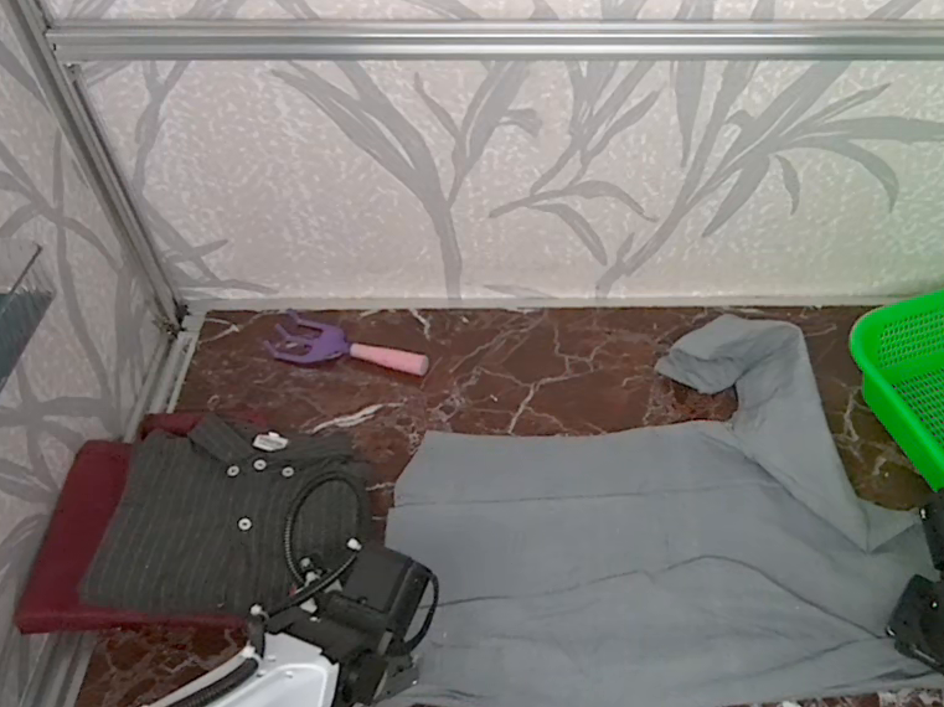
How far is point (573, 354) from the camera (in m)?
1.202
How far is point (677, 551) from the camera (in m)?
1.012
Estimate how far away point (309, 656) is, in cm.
62.1
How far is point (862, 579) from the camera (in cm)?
96.7
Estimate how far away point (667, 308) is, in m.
1.257
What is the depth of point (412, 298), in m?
1.287
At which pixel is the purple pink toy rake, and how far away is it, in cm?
(333, 346), 120.5 cm
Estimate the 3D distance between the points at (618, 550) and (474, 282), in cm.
45.8
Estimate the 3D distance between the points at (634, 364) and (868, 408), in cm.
29.7
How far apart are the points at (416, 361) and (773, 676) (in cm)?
57.3
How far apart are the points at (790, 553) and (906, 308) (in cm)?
35.7
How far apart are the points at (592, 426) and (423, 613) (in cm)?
39.9
